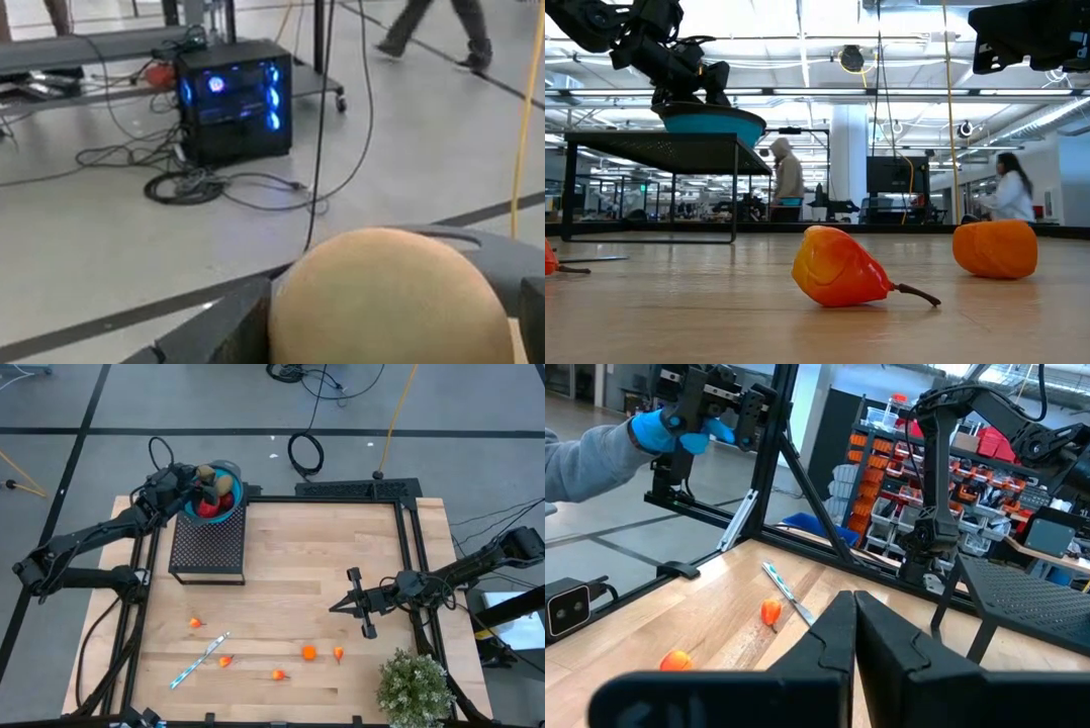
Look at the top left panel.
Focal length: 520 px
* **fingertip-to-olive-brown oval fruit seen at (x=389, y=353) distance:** 0.02 metres.
